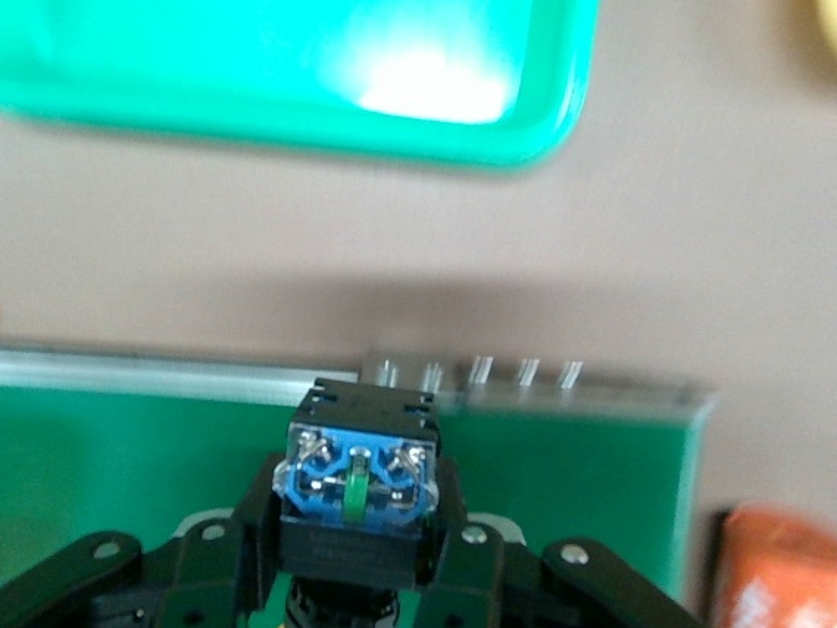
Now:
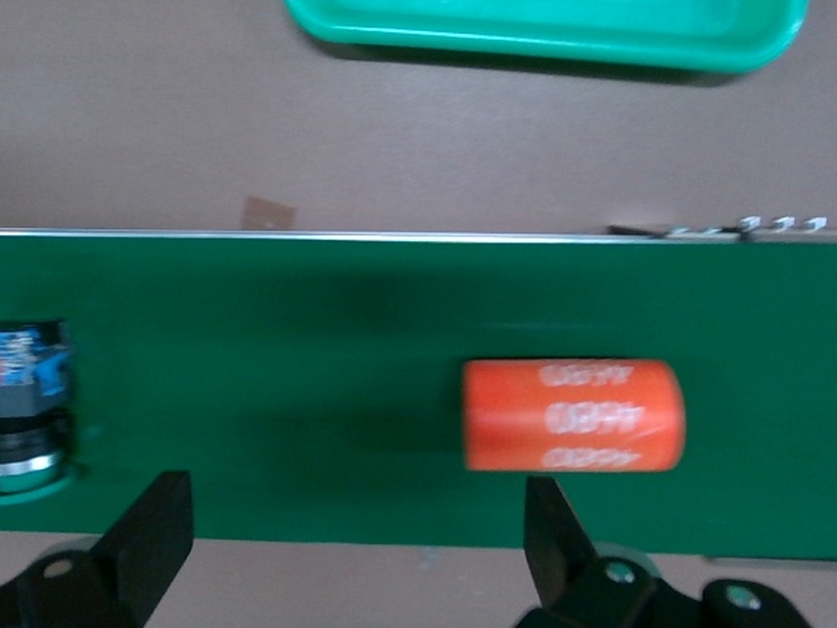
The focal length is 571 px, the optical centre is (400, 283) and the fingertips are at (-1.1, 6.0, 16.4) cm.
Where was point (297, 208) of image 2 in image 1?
[2, 303]
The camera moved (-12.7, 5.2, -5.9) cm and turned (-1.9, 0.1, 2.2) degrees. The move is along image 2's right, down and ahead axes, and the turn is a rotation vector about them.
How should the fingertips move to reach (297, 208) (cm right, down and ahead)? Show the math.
Same point in image 1: (2, 303)
Lens distortion: small
With the camera's turn undone = (2, 303) rotated by (1.9, -0.1, -2.2) degrees = (2, 299)
Shift in x = 2 - 297 = -295 px
Pixels from centre = 2 - 400 = -398 px
Depth = (focal length × move right - pixels from centre × move ahead) / shift = (571 × (-12.7) - (-398) × (-5.9)) / (-295) = (-7251.7 - 2348.2) / (-295) = -9599.9 / (-295) = 32.5 cm
Right of the camera = (x - centre x) × depth / focal length = (297 - 400) × 32.5 / 571 = -5.9 cm
Down from the camera = (y - centre y) × depth / focal length = (208 - 283) × 32.5 / 571 = -4.3 cm
From the fingertips = (right, down, depth) - fingertips = (-5.9, -4.3, 32.5) - (-1.1, 6.0, 16.4) = (-4.8, -10.3, 16.1) cm
Would closing now pinch that exact spot? no
